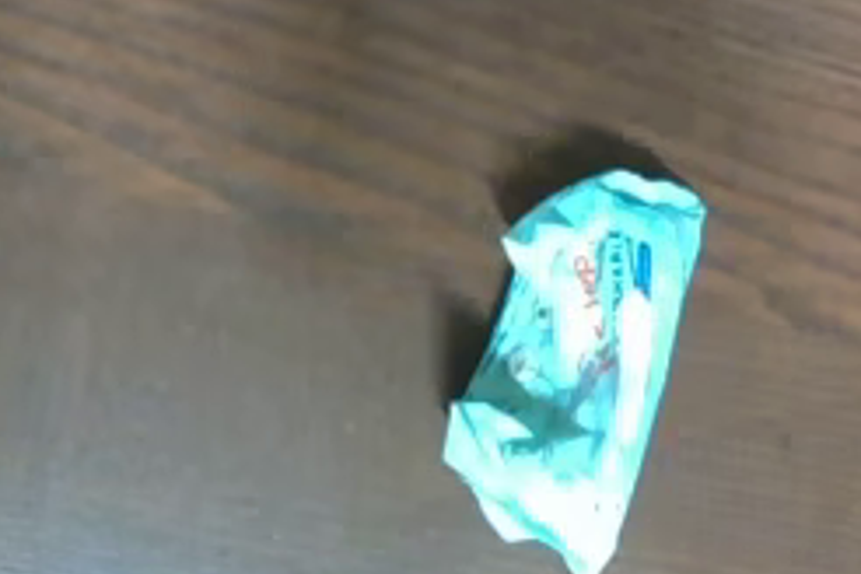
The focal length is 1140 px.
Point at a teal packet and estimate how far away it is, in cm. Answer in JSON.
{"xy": [551, 418], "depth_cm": 31.8}
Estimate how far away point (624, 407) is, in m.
0.319
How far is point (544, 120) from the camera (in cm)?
36.6
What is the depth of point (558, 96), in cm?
36.8
